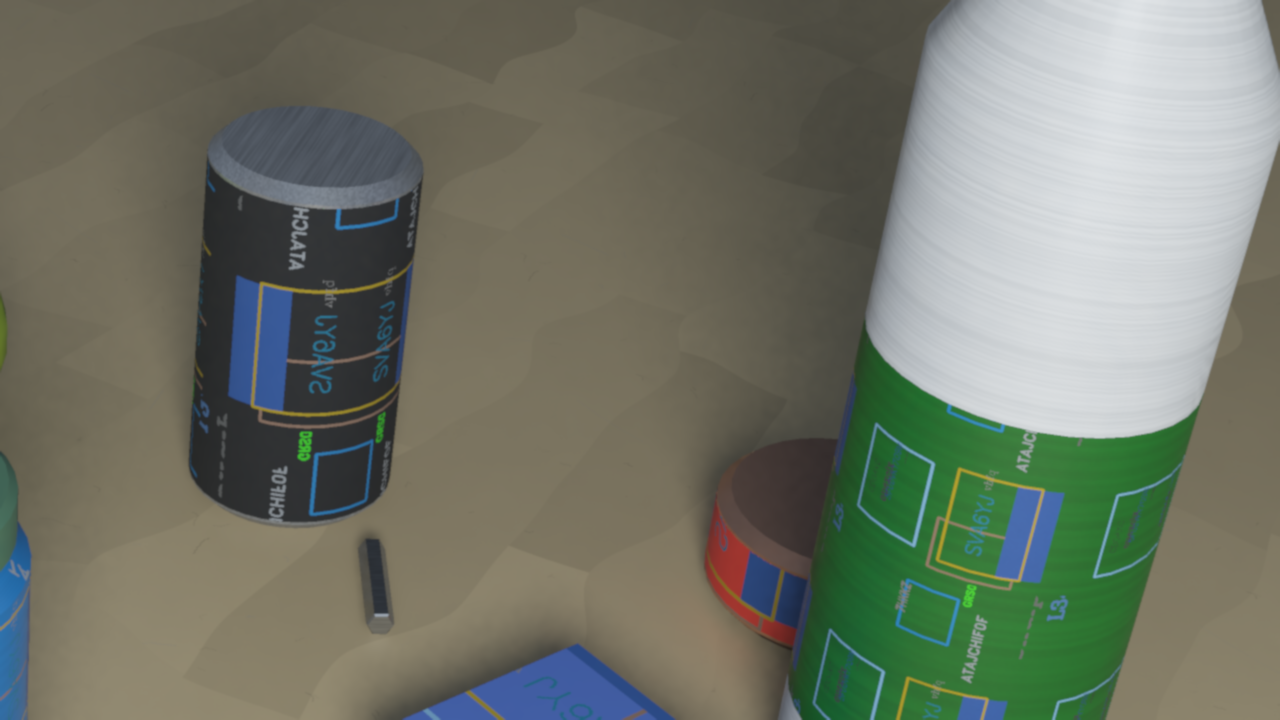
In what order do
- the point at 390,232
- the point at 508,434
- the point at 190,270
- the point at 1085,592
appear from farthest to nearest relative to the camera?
the point at 190,270 > the point at 508,434 > the point at 390,232 > the point at 1085,592

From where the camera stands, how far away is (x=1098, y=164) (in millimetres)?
544

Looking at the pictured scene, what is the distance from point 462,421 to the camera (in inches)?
33.19

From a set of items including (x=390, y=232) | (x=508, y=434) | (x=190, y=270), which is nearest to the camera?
(x=390, y=232)

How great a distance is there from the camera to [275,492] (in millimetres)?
759

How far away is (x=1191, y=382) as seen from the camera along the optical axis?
23.15 inches

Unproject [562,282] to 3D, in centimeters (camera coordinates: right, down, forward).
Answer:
(-3.1, -3.1, 94.5)

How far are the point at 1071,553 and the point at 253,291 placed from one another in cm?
26.8

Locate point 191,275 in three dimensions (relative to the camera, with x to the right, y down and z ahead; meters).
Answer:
(-0.169, -0.032, 0.906)

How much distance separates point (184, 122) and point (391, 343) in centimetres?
30.8

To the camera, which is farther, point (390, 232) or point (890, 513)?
point (390, 232)

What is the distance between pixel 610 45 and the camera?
116.6cm

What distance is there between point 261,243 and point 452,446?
136 mm

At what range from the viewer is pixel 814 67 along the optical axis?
1.18 meters

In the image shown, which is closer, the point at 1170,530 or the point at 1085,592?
the point at 1085,592

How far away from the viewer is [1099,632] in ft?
2.02

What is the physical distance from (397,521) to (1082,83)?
32.2 cm

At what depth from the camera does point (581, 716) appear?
66.0 centimetres

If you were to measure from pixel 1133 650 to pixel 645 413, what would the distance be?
0.641 ft

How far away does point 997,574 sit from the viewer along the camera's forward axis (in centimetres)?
59.9

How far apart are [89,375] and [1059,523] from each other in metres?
0.38

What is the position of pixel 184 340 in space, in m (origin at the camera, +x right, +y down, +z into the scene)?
(-0.164, -0.007, 0.864)

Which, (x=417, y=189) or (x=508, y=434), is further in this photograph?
(x=508, y=434)
